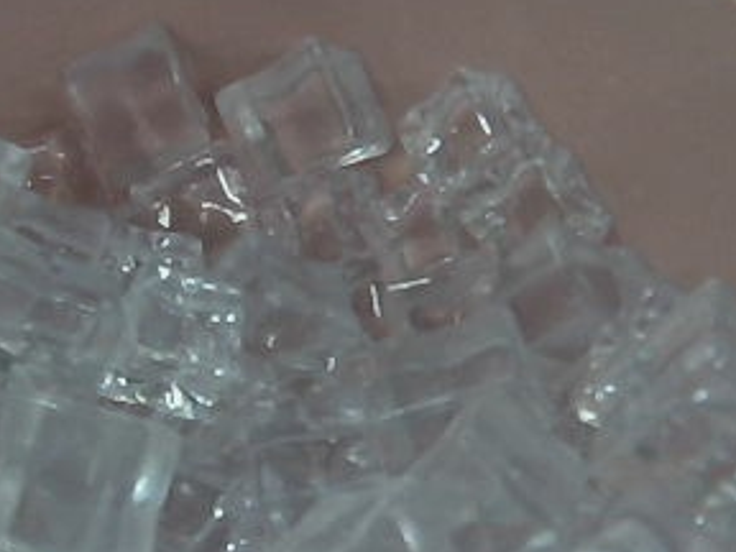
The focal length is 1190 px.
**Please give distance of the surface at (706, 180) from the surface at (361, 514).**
About 0.082 m.

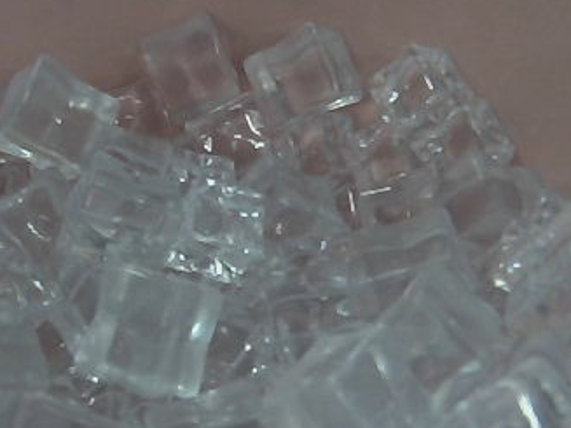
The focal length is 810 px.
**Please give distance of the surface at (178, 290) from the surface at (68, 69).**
About 0.089 m.

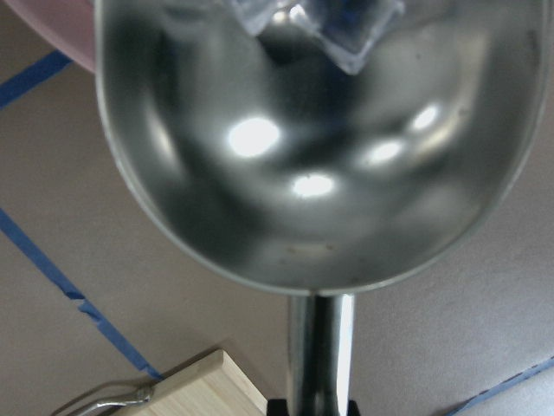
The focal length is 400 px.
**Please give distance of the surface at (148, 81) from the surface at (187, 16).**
About 0.020 m.

